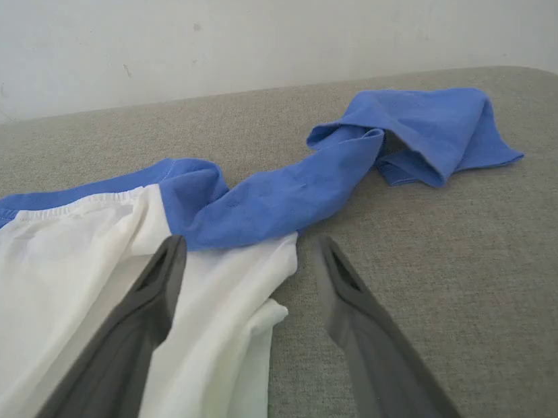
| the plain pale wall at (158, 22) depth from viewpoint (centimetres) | 45.8 |
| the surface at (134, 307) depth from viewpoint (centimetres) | 7.8 |
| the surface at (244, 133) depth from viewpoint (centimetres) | 31.8 |
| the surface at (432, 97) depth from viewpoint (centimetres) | 28.4 |
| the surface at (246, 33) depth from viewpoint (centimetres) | 47.1 |
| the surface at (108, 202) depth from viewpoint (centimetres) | 24.9 |
